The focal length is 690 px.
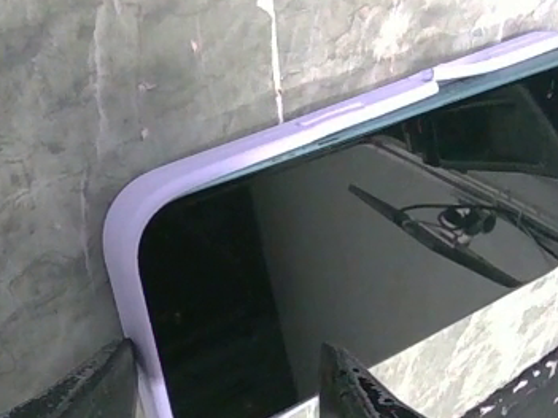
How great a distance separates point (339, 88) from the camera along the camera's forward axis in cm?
16.7

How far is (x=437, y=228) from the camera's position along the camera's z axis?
191 millimetres

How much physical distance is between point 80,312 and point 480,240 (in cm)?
12.0

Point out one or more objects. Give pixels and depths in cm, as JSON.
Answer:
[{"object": "lilac phone case", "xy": [121, 232], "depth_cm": 13.5}]

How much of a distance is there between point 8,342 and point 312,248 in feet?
0.233

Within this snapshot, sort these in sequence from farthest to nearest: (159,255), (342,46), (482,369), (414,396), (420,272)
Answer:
1. (482,369)
2. (414,396)
3. (420,272)
4. (342,46)
5. (159,255)

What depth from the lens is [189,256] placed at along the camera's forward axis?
143 millimetres

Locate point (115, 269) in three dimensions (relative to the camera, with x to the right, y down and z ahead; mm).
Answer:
(-34, 12, 139)

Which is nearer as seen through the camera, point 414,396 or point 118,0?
point 118,0

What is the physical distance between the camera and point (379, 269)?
182 millimetres

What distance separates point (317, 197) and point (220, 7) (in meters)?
0.047

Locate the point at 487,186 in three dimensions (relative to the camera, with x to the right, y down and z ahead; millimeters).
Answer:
(58, -6, 196)

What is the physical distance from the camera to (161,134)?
0.142 metres

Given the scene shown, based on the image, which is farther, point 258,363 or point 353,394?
point 258,363

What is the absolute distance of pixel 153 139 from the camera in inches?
5.55

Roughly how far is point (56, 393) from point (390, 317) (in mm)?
111

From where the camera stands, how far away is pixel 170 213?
0.137 metres

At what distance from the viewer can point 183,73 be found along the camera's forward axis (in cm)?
14.0
